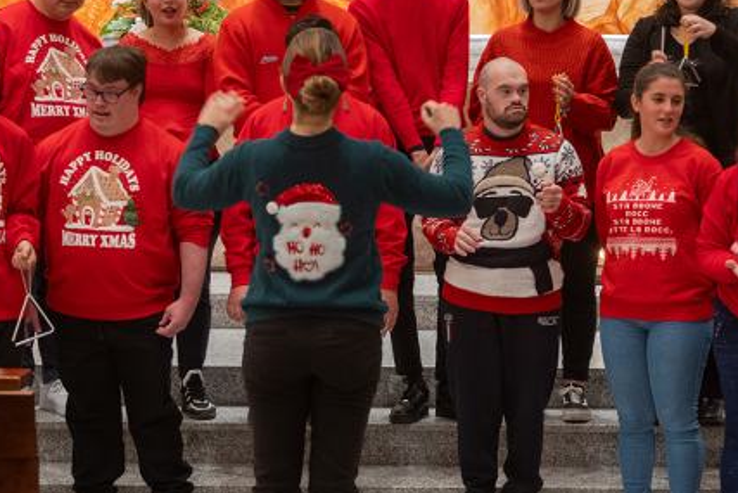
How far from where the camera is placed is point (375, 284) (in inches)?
173

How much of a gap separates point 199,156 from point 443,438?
2.14 metres

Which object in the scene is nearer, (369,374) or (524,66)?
(369,374)

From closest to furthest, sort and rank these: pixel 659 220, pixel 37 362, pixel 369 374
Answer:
pixel 369 374
pixel 659 220
pixel 37 362

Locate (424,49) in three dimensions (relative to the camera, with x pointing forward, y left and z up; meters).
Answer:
(6.17, -0.20, 0.71)

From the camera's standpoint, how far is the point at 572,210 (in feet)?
18.4

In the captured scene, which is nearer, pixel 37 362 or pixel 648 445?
pixel 648 445

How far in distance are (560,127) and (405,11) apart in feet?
2.35

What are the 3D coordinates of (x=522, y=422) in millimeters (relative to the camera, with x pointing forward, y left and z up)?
(5673, -509, -583)

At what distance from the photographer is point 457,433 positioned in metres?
6.06

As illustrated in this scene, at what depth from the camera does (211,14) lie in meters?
7.79

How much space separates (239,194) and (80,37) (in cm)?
185

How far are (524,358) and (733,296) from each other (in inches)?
28.3

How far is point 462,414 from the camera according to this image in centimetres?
570

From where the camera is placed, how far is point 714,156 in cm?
604

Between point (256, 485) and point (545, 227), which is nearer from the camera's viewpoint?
point (256, 485)

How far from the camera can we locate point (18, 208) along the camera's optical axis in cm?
543

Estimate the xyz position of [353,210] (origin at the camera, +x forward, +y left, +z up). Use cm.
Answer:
(433, 4, 9)

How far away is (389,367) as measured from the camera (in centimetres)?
676

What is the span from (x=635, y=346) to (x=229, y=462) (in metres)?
1.61

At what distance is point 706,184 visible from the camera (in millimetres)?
5520

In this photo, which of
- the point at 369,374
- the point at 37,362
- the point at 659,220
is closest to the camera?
the point at 369,374

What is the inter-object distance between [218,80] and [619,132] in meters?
3.93
